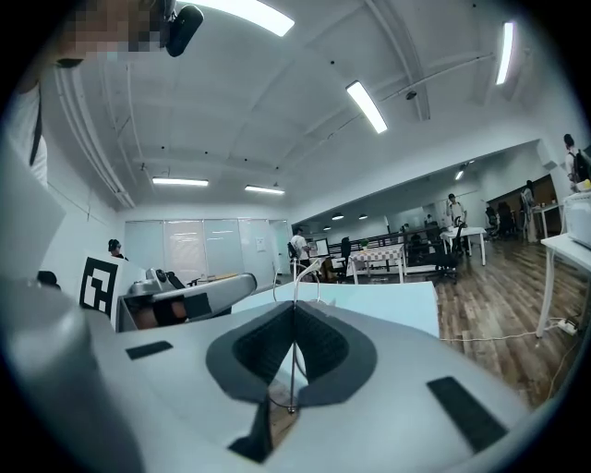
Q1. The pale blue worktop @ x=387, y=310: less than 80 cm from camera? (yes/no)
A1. yes

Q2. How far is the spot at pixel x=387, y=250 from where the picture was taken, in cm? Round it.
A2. 214

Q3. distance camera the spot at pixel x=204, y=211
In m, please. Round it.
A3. 3.59

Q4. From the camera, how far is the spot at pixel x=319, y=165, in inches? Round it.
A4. 163

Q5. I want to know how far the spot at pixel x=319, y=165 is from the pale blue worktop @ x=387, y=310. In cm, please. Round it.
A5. 444

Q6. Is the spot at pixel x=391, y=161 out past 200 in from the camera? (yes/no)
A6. no

